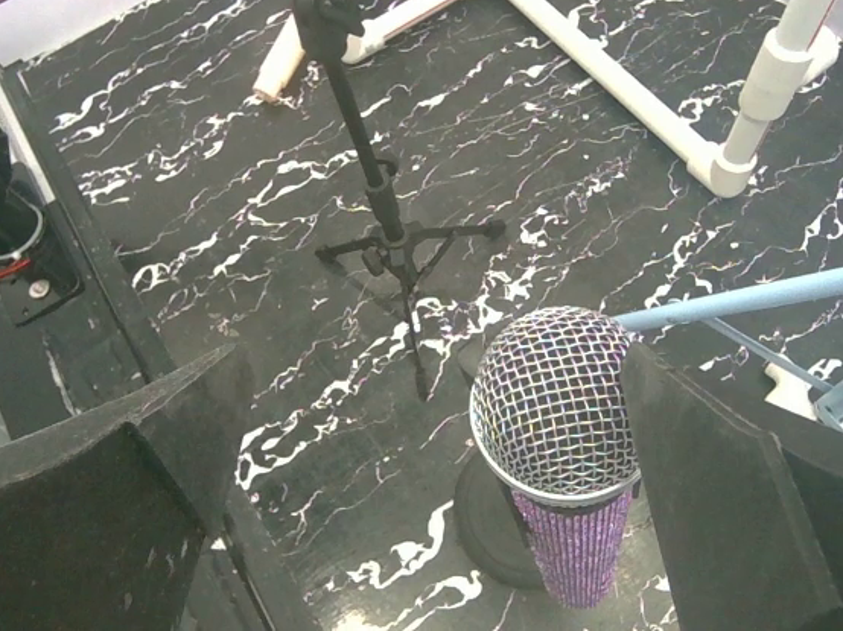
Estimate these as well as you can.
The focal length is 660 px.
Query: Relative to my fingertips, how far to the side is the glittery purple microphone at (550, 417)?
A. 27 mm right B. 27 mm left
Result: A. 27 mm right
